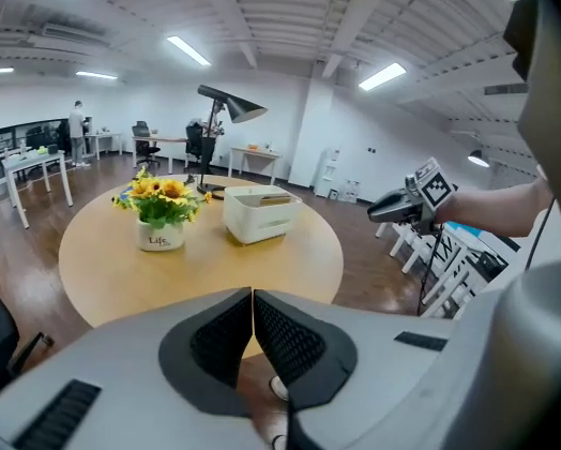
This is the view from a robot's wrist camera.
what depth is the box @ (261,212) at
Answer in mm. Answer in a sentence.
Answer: In this image, the depth of the box @ (261,212) is roughly 386 millimeters.
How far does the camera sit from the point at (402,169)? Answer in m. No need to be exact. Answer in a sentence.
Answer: The camera is separated from the point at (402,169) by 3.69 meters.
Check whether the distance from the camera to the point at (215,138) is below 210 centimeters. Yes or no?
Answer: No.
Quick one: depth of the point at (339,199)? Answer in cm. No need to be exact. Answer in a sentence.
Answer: The point at (339,199) lies at roughly 384 centimeters from the camera.
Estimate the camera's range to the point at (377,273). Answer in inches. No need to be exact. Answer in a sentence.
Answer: The range from the camera to the point at (377,273) is 68 inches.
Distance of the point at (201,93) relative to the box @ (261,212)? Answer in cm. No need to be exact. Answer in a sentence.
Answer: Taking depth into account, the box @ (261,212) and the point at (201,93) are 57 centimeters apart.
